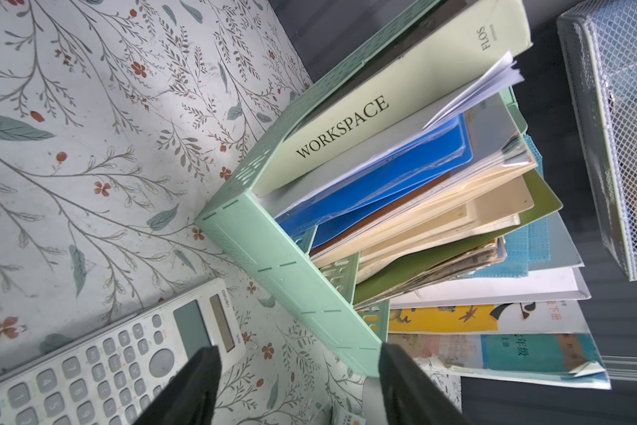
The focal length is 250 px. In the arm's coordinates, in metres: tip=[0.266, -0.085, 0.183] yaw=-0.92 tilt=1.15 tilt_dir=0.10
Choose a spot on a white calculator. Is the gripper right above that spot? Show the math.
White calculator: pixel (91, 361)
Where the gripper would land: (139, 348)
Gap right in the image ≈ -0.027 m
Gap up in the image ≈ -0.007 m
Image right, in the arm's axes = (cos(yaw), sin(yaw)) = (cos(-0.92), sin(-0.92)) = (0.606, -0.796)
Image up, in the arm's axes = (-sin(yaw), cos(yaw)) = (0.796, 0.606)
Move = gap right · image right + gap up · image up = -0.027 · (0.606, -0.796) + (-0.007) · (0.796, 0.606) = (-0.022, 0.017) m
Goal = tip + move = (0.266, -0.085) + (-0.022, 0.017) = (0.244, -0.068) m
Distance to move = √((-0.022)² + 0.017²) = 0.028 m
Lined up (within 0.02 m)? 0.028 ≥ 0.02, so no
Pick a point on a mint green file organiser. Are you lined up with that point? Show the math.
Mint green file organiser: pixel (287, 270)
Where the gripper would land: (139, 348)
Gap right in the image ≈ 0.110 m
Gap up in the image ≈ 0.065 m
Image right, in the arm's axes = (cos(yaw), sin(yaw)) = (cos(-0.92), sin(-0.92)) = (0.606, -0.796)
Image up, in the arm's axes = (-sin(yaw), cos(yaw)) = (0.796, 0.606)
Move = gap right · image right + gap up · image up = 0.110 · (0.606, -0.796) + 0.065 · (0.796, 0.606) = (0.118, -0.048) m
Goal = tip + move = (0.266, -0.085) + (0.118, -0.048) = (0.384, -0.133) m
Distance to move = √(0.118² + (-0.048)²) = 0.127 m
Lined up (within 0.02 m)? 0.127 ≥ 0.02, so no
